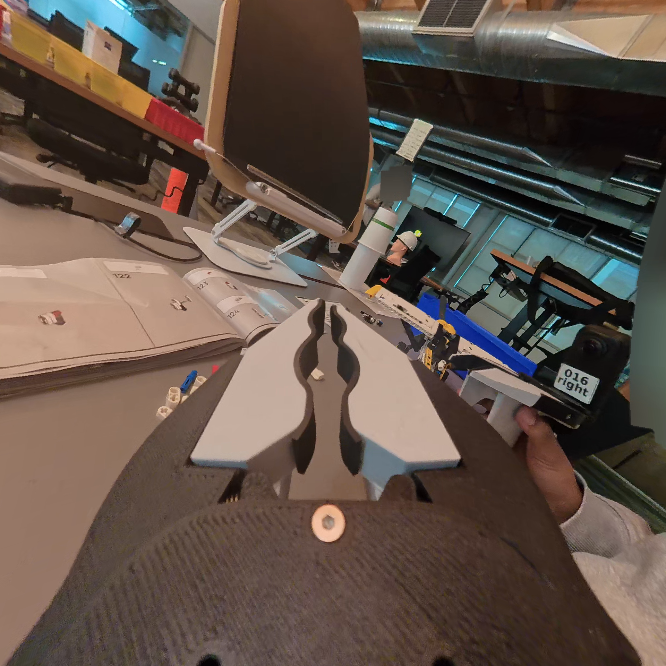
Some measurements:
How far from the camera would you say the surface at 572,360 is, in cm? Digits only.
30.8
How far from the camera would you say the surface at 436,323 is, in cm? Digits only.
46.3
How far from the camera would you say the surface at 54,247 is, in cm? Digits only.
27.9
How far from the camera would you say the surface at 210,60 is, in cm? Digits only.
487.0
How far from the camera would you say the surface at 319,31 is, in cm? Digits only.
46.1
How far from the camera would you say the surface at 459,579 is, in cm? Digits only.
4.4
